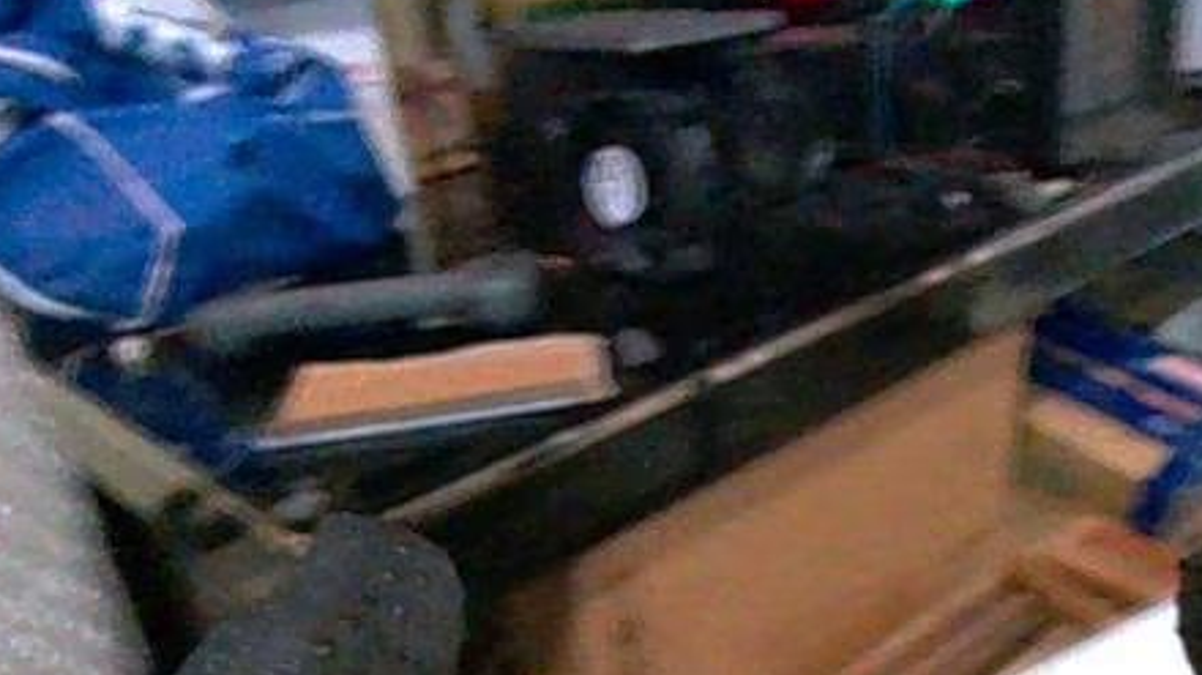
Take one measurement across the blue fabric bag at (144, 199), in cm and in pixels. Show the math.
Physical span ≈ 20.4 cm
Endpoints: (90, 321), (217, 37)
Span in the image = √((217 - 90)² + (321 - 37)²) = 311 px
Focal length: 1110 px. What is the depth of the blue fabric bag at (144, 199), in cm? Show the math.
Distance = focal length × physical span / span in the image = 1110 × 20.4 / 311 = 72.8 cm
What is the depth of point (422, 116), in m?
1.07
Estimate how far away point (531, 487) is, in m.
0.49
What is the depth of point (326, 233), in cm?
76.0
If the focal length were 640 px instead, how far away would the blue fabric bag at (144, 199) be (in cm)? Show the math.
Distance = focal length × physical span / span in the image = 640 × 20.4 / 311 = 42.0 cm
